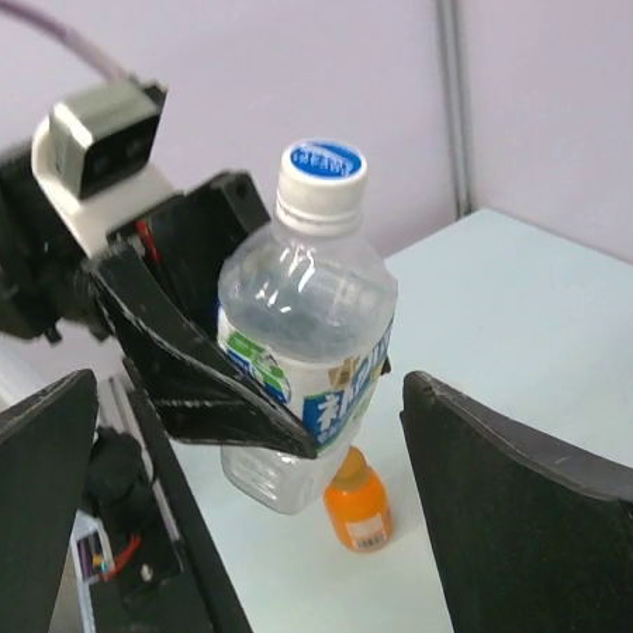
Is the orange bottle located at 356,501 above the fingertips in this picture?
no

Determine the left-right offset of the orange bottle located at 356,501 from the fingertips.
right 10.1 cm

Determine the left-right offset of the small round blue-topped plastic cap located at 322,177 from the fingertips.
right 2.4 cm

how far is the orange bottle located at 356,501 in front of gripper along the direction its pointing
11.4 cm

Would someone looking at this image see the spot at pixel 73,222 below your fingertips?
no

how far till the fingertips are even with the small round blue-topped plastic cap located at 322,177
6.6 cm

